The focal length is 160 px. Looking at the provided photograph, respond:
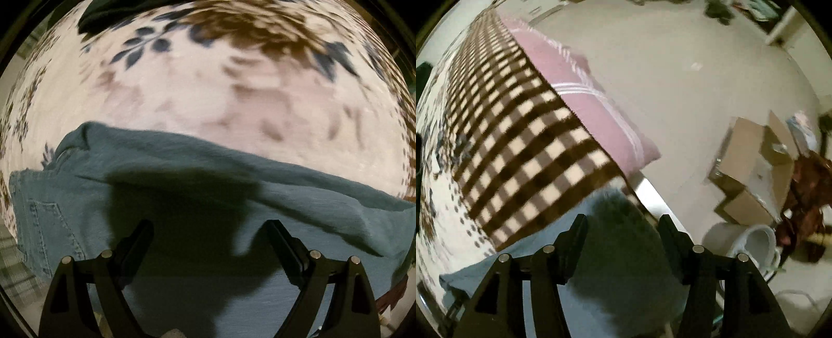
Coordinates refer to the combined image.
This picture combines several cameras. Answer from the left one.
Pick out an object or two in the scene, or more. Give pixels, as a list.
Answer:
- fleecy floral blanket (197, 99)

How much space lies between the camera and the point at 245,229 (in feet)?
0.38

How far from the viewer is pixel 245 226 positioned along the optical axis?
11.5cm

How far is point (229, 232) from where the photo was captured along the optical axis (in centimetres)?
11.6

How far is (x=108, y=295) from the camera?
0.04 meters

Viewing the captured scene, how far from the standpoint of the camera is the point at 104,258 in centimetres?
6.0
